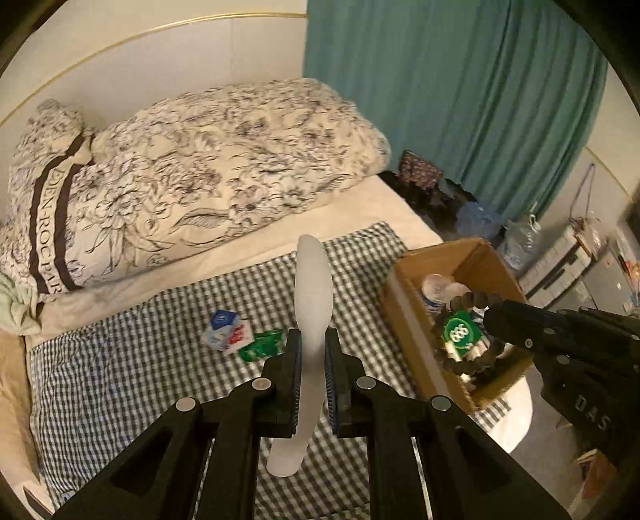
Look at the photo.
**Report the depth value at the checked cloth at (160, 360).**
I'd say 0.39 m.

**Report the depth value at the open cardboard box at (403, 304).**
I'd say 0.37 m.

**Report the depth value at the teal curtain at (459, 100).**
I'd say 1.26 m.

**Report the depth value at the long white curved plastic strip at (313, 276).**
I'd say 0.14 m.

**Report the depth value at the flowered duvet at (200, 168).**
I'd say 0.47 m.

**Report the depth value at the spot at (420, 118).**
I'd say 1.37 m.

